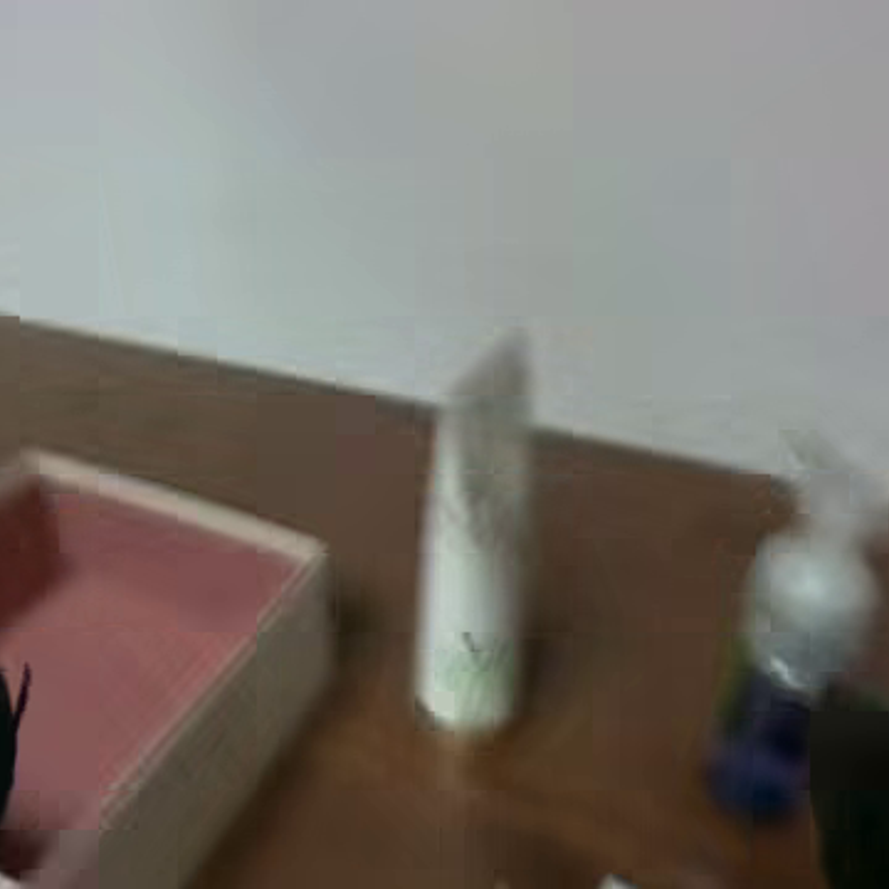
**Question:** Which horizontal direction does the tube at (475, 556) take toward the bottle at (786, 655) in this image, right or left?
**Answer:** right

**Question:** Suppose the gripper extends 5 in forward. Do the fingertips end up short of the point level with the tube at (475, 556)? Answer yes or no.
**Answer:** yes

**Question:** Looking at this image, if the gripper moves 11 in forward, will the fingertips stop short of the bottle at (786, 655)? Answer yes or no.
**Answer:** no

